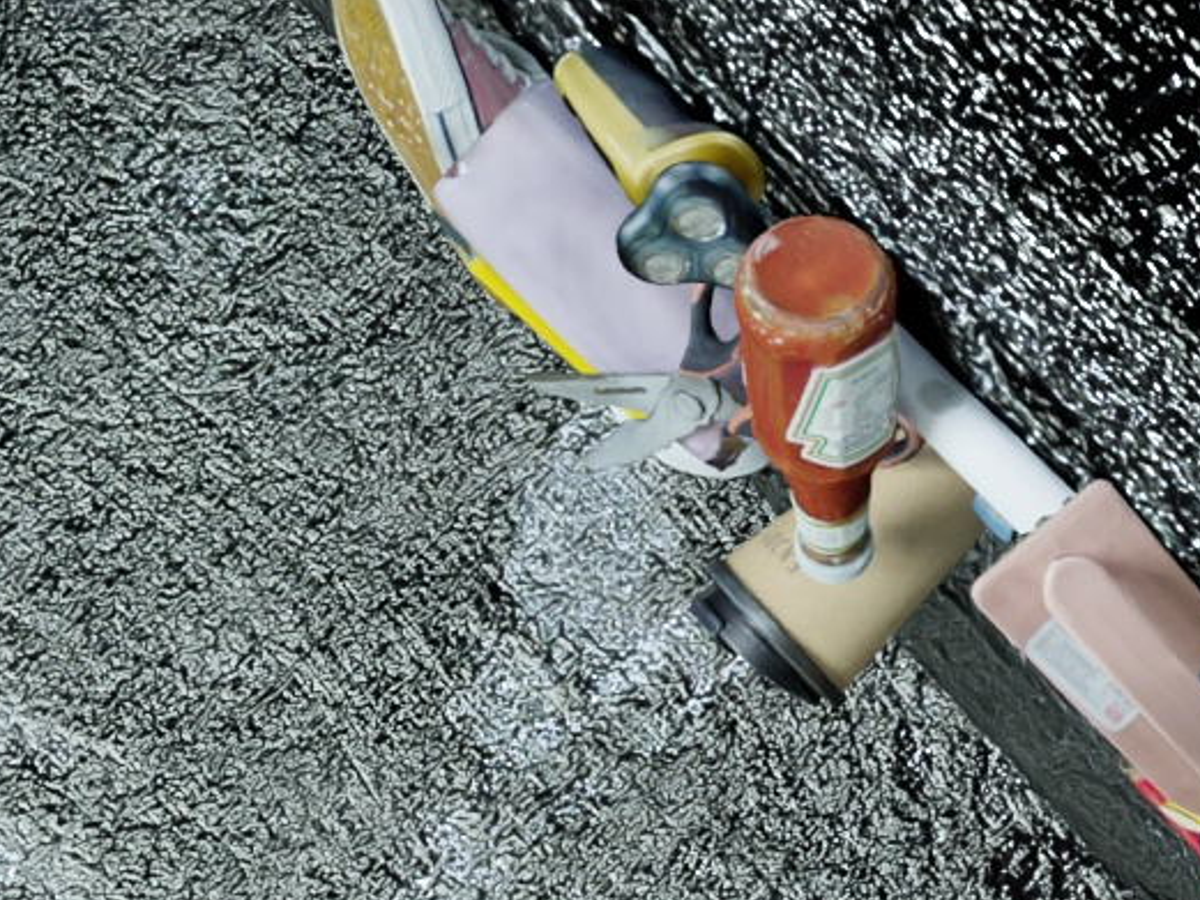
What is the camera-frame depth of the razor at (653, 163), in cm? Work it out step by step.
Edges: (611, 49), (696, 284)
True size across the view ~ 10.1 cm
Apparent size = sqrt((696 - 611)**2 + (284 - 49)**2) = 250 px
Focal length ~ 2110 px
Depth = focal length * true size / apparent size = 2110 * 10.1 / 250 = 85.2 cm
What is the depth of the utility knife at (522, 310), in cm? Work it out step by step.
Edges: (428, 195), (662, 381)
True size across the view ~ 15.8 cm
Apparent size = sqrt((662 - 428)**2 + (381 - 195)**2) = 299 px
Depth = focal length * true size / apparent size = 2110 * 15.8 / 299 = 111.5 cm
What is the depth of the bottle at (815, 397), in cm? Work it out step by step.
Edges: (801, 215), (849, 579)
True size across the view ~ 14.4 cm
Apparent size = sqrt((849 - 801)**2 + (579 - 215)**2) = 367 px
Depth = focal length * true size / apparent size = 2110 * 14.4 / 367 = 82.8 cm
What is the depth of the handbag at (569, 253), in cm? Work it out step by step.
Edges: (470, 149), (732, 441)
True size across the view ~ 19.7 cm
Apparent size = sqrt((732 - 470)**2 + (441 - 149)**2) = 392 px
Depth = focal length * true size / apparent size = 2110 * 19.7 / 392 = 106.0 cm
